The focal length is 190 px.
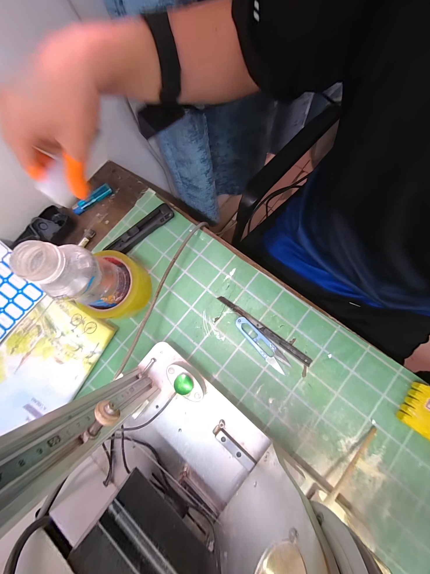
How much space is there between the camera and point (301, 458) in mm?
260

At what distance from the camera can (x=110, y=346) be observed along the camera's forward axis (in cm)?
30.4

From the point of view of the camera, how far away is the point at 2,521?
0.085m

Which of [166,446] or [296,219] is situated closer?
[166,446]

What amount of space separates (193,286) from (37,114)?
254 millimetres

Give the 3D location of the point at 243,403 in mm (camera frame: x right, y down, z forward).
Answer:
(42, 170, 277)

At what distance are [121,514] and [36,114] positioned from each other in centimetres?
37.6

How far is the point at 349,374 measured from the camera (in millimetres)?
274

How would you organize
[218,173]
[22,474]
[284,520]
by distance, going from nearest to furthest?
1. [22,474]
2. [284,520]
3. [218,173]

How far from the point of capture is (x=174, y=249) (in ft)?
1.080

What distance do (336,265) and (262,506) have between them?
0.340 m

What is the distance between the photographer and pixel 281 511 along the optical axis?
0.524 feet

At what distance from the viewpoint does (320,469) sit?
256mm

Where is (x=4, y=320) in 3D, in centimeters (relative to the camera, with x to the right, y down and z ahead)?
(-34.0, 5.4, 30.7)

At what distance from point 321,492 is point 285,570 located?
0.380ft

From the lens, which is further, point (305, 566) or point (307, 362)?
point (307, 362)

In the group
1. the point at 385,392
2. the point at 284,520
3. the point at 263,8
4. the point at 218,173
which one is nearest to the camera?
the point at 284,520

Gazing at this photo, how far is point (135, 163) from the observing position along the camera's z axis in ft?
1.427

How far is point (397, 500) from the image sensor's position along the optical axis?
0.246 meters

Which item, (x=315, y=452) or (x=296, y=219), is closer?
(x=315, y=452)

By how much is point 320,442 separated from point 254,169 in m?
0.716

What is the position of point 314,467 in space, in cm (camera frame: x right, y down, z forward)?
(13.5, 24.4, 25.7)

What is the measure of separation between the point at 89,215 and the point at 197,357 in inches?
12.75
